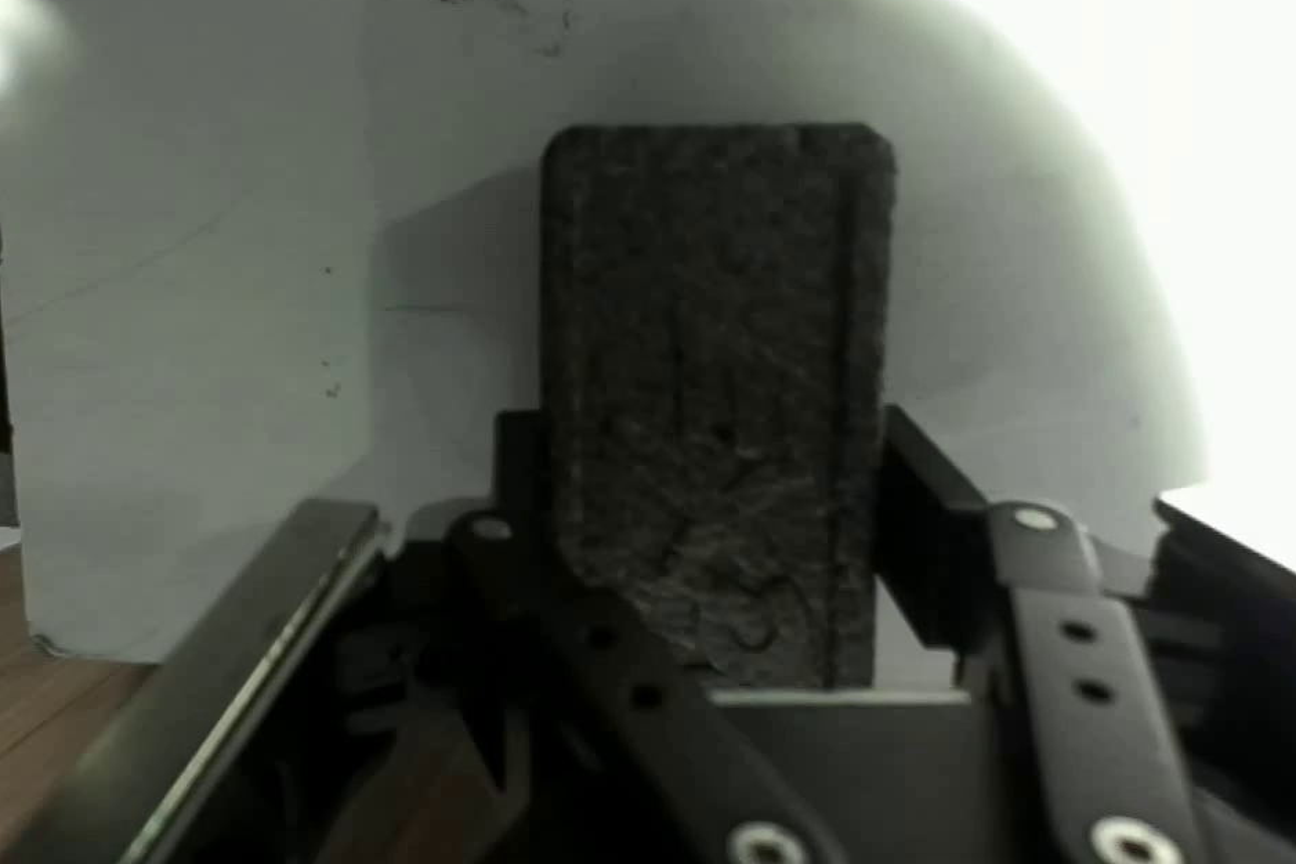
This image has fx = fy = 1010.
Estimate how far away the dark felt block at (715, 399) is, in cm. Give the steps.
Physical size ~ 8.1 cm
Edges: (713, 671), (719, 128)
Apparent size = sqrt((719 - 713)**2 + (671 - 128)**2) = 543 px
Distance from the camera = focal length * physical size / apparent size = 1010 * 8.1 / 543 = 15.1 cm
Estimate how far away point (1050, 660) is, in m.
0.093
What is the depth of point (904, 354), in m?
0.178
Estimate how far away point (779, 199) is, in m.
0.147
